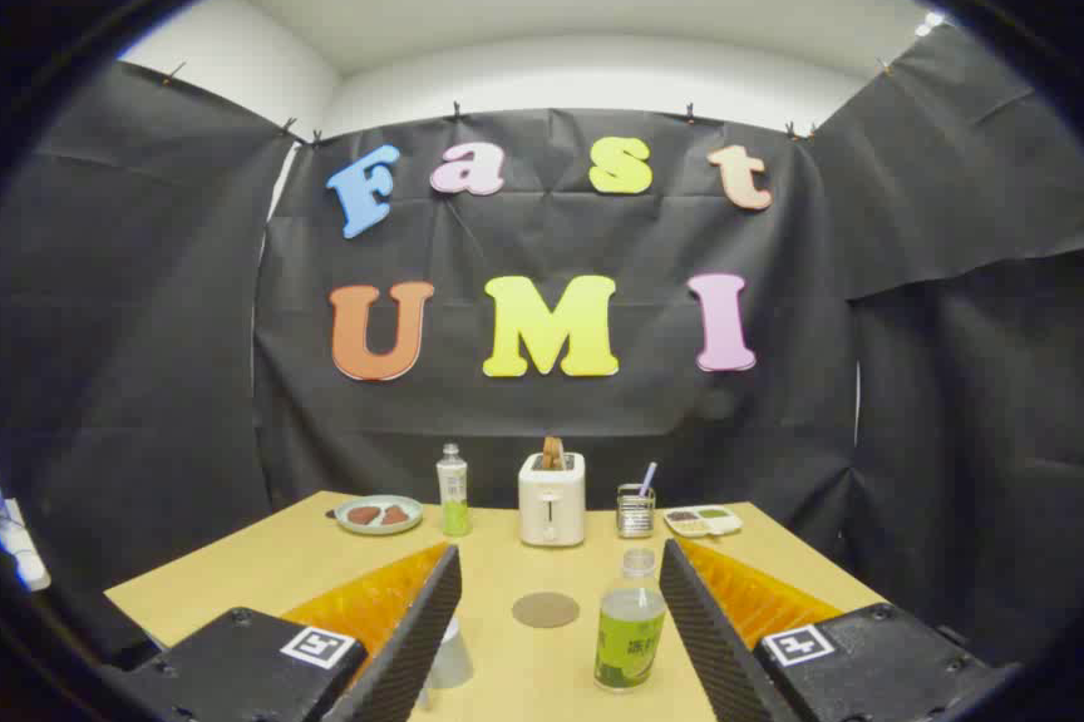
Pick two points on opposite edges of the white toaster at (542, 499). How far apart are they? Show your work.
True size ≈ 11.5 cm
Edges: (520, 499), (584, 499)
Apparent size = 584 - 520 = 64 px
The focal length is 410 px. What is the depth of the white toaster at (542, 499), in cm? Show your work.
Depth = focal length · true size / apparent size = 410 · 11.5 / 64 = 73.7 cm
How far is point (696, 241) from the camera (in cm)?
100.9
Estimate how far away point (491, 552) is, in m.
0.665
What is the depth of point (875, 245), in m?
0.784
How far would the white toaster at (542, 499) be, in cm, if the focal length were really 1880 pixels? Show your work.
Depth = focal length · true size / apparent size = 1880 · 11.5 / 64 = 337.8 cm
